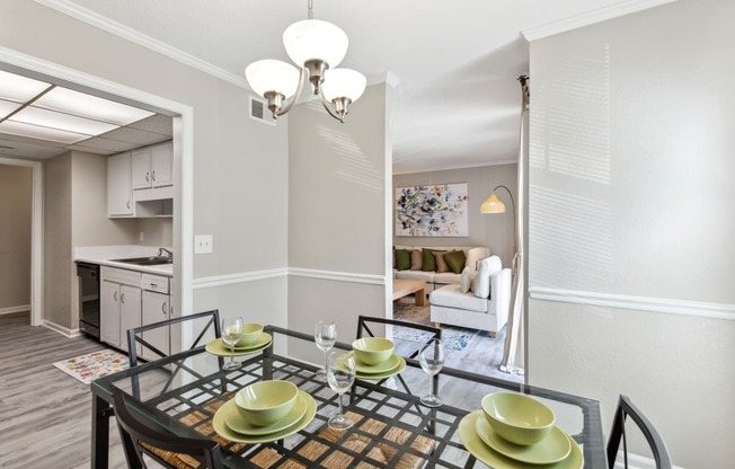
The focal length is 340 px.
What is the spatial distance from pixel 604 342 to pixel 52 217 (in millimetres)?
5902

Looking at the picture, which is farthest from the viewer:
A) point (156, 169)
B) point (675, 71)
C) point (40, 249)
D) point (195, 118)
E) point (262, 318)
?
point (40, 249)

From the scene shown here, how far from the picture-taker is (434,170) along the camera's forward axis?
6.81 meters

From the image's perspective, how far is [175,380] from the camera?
1.41m

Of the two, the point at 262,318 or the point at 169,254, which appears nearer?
the point at 262,318

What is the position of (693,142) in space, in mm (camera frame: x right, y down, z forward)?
(1557, -438, 1604)

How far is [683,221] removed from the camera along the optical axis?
5.34 ft

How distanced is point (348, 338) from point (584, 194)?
1926 millimetres

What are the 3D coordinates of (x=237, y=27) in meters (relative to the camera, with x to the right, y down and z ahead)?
(-0.75, -1.19, 1.94)

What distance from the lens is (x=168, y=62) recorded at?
2195 millimetres

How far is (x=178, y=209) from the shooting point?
230 centimetres

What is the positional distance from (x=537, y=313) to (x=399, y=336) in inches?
85.9

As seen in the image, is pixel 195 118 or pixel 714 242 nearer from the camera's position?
pixel 714 242

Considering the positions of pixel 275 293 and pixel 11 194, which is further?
pixel 11 194

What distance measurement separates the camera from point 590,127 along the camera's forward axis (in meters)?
1.82

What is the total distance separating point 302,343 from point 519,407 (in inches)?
87.8

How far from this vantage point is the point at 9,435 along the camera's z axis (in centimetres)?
212

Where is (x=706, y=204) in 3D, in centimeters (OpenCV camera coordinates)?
(160, -14, 158)

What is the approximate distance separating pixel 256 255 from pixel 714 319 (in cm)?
283

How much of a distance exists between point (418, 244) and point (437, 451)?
606 centimetres

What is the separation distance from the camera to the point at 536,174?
197cm

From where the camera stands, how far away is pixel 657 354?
5.51ft

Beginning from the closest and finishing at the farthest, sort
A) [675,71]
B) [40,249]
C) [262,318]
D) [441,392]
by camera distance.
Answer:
[441,392], [675,71], [262,318], [40,249]
